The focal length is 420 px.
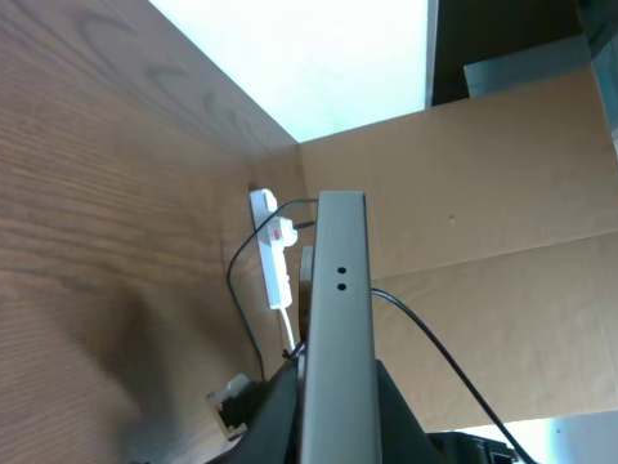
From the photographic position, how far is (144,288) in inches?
16.41

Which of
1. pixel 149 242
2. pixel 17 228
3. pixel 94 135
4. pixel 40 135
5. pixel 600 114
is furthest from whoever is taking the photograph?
pixel 600 114

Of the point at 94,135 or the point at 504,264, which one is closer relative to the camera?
the point at 94,135

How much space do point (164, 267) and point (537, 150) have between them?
3.110 ft

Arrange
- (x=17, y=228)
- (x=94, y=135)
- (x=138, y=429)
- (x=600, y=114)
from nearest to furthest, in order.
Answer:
(x=17, y=228), (x=138, y=429), (x=94, y=135), (x=600, y=114)

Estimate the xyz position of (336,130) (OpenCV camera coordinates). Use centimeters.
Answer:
(7.9, -28.1, 116.4)

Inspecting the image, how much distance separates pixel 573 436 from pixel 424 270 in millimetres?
3058

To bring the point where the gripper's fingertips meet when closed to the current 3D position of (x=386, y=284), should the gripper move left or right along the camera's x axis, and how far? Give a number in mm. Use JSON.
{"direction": "right", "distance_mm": 199}

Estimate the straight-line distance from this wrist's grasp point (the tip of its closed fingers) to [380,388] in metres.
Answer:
0.020

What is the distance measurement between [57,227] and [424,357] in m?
0.907

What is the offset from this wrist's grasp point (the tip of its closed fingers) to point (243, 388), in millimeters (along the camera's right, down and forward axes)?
(-59, 91, 245)

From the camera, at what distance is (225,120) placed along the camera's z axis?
2.333 ft

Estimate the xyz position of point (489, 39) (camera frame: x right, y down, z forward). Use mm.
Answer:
(439, -468, 976)

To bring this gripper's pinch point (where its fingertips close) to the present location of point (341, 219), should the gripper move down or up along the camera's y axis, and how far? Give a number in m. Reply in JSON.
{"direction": "up", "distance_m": 0.037}

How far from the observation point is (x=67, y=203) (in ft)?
1.144

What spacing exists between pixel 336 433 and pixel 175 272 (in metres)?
0.432

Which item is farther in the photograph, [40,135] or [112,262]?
[112,262]

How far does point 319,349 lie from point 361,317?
0.012 metres

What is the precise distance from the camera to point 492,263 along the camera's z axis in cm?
102.0

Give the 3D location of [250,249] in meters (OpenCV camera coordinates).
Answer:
(-0.094, 0.029, 0.697)

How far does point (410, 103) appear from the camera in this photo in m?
1.082

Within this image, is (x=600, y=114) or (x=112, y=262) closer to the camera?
(x=112, y=262)

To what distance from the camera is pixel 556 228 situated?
3.219 feet

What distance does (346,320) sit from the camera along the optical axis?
0.286ft

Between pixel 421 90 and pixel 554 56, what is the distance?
1.265 ft

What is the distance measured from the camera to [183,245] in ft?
1.650

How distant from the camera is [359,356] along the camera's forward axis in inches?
3.17
